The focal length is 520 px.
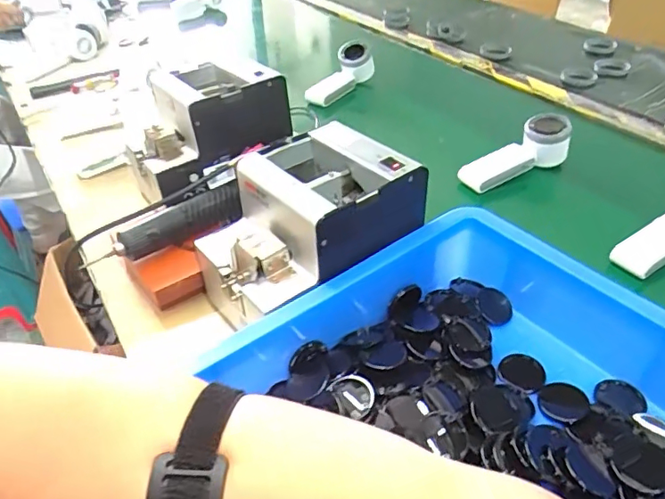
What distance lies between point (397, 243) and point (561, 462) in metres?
0.21

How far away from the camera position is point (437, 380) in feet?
1.38

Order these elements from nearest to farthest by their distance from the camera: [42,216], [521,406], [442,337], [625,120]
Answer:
[521,406], [442,337], [625,120], [42,216]

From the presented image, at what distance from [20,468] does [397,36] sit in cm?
116.3

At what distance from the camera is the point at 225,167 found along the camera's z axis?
24.47 inches

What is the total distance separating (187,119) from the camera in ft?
1.96

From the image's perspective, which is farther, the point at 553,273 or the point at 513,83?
the point at 513,83

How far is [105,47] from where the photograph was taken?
1131 millimetres

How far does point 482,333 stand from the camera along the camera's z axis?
0.46m

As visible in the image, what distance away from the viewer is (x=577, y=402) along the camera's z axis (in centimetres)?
41.8

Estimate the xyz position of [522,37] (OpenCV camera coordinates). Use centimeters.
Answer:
(41.8, -46.5, 115.1)

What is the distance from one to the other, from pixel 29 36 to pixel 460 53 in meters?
0.90

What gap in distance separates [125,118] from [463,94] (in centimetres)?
60.5

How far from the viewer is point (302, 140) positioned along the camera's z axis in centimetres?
51.8

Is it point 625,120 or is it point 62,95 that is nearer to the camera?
point 625,120

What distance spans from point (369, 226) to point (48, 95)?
2.560 ft

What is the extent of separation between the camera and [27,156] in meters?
1.26

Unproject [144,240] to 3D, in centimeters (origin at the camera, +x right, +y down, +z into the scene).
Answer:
(-18.6, -0.9, 51.9)

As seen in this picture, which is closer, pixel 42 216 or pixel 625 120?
pixel 625 120

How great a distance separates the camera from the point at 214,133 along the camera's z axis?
677mm

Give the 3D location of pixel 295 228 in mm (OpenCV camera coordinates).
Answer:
(-34, -19, 479)

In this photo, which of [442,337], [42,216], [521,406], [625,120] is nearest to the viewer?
[521,406]

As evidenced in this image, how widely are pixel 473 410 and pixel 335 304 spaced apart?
137 mm
